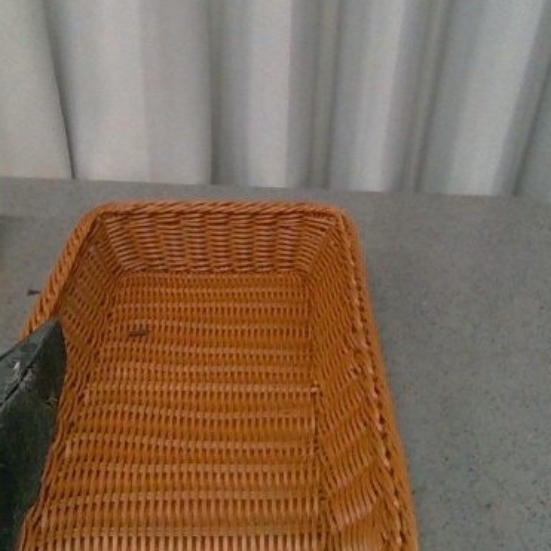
Looking at this frame, should the TCP go left to align with the brown basket near 226,421? Format: JSON
=> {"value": true}
Give the along-axis distance from the fingertip plane to the brown basket near 226,421. (in centimetres) Format: JSON
=> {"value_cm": 20.1}
Give the vertical distance between the gripper's pointing direction and the brown basket near 226,421 in the hand-mounted camera view. (in centimetres) Format: JSON Count up as positive.
=> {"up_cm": -26.5}
